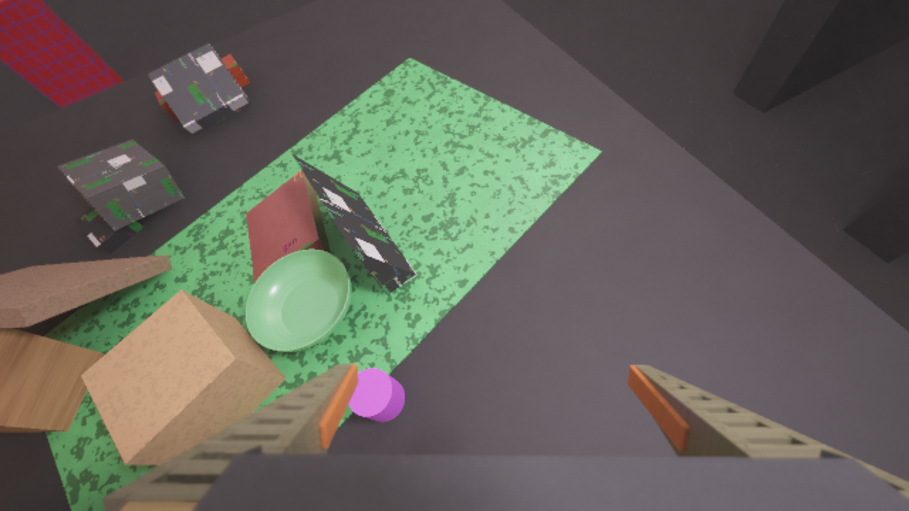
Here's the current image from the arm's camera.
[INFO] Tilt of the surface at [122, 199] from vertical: 0 degrees
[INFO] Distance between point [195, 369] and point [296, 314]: 3.7 inches
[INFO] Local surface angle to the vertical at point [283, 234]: 71 degrees
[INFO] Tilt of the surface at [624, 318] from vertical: 90 degrees
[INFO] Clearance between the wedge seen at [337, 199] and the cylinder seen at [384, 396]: 2.9 inches
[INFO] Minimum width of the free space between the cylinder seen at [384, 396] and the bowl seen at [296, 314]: 2.0 inches
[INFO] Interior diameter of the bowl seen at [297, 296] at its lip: 3.6 inches
